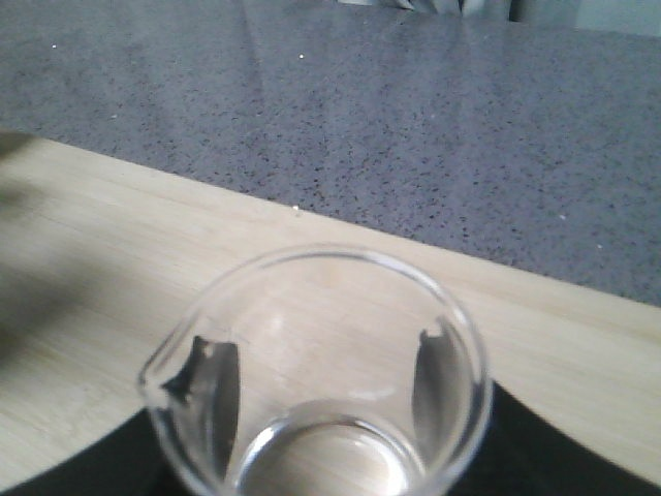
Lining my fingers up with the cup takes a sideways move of 3 mm left.
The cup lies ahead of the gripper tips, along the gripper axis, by 13 mm.
